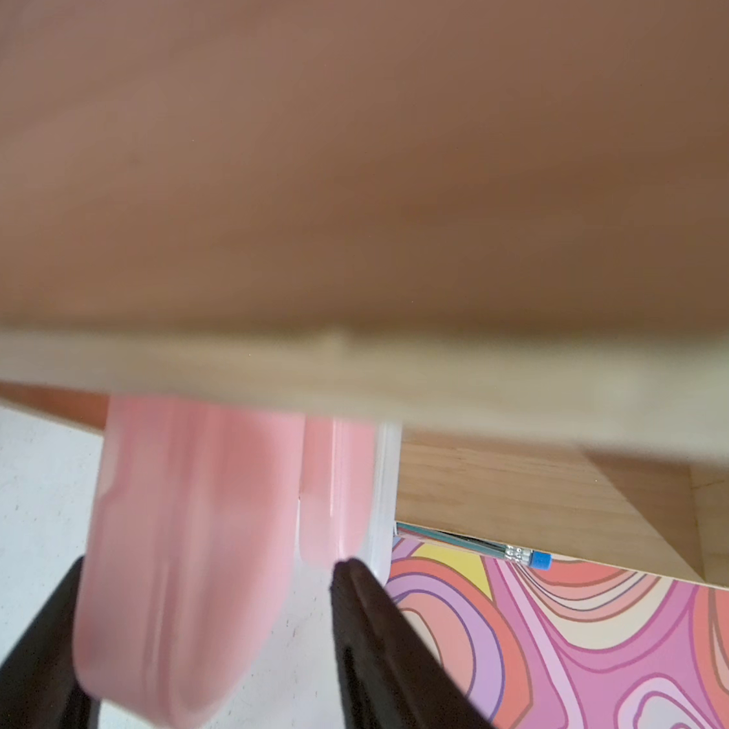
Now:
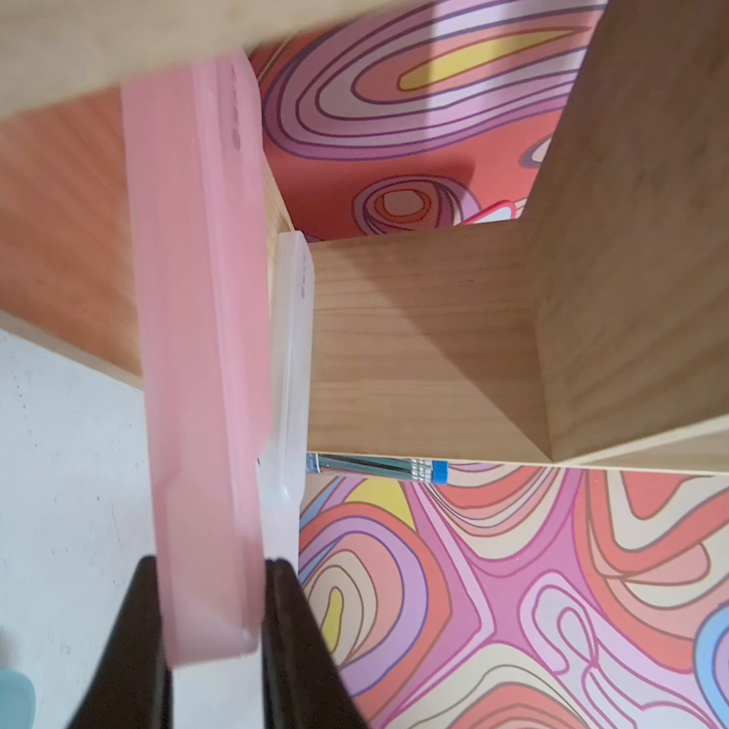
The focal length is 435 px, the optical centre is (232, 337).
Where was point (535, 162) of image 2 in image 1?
hidden
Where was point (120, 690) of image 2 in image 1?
on the gripper
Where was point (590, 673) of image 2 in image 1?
out of view
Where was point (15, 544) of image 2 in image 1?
hidden
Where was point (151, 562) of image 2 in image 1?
on the gripper
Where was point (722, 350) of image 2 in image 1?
out of view
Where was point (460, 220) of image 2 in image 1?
hidden
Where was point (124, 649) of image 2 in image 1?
on the gripper
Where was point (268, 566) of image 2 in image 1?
on the gripper
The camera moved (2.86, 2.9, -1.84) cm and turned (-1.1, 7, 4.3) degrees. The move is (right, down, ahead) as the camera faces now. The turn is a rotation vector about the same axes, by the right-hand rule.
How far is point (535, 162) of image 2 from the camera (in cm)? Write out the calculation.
Same point in image 1: hidden, so can't triangulate
Depth by eye ≈ 49.9 cm
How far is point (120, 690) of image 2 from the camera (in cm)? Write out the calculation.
Same point in image 1: it moves with the camera, so can't triangulate
Depth by eye ≈ 6.3 cm
